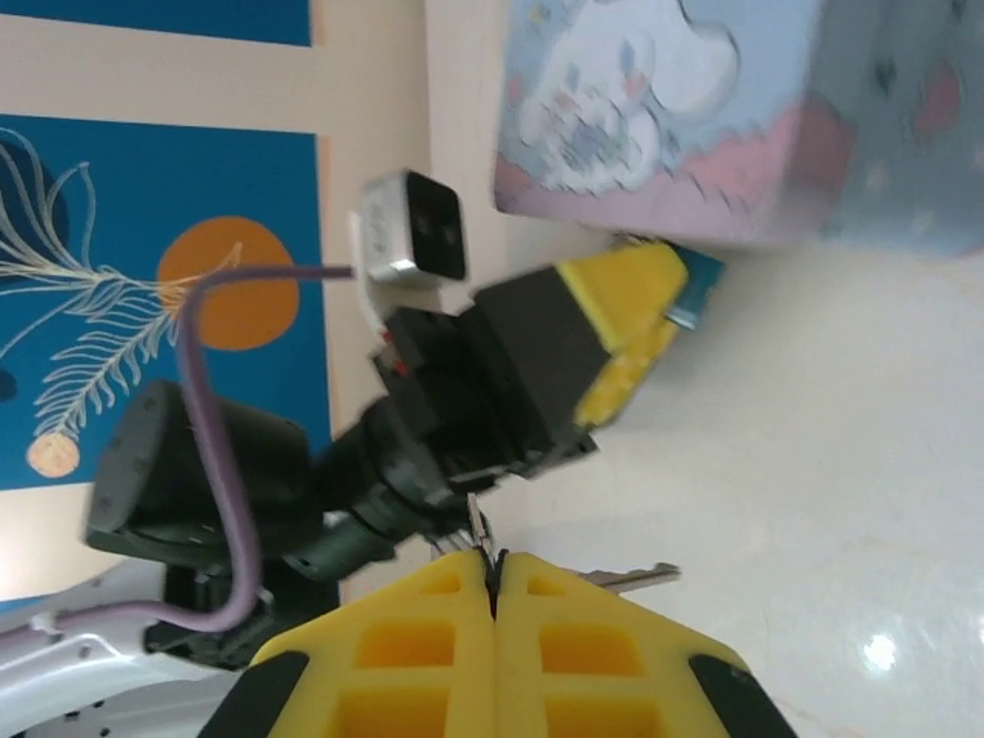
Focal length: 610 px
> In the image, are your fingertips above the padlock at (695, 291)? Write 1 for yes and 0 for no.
0.
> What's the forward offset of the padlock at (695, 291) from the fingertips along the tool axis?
12.1 cm.
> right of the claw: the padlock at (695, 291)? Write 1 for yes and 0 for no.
1
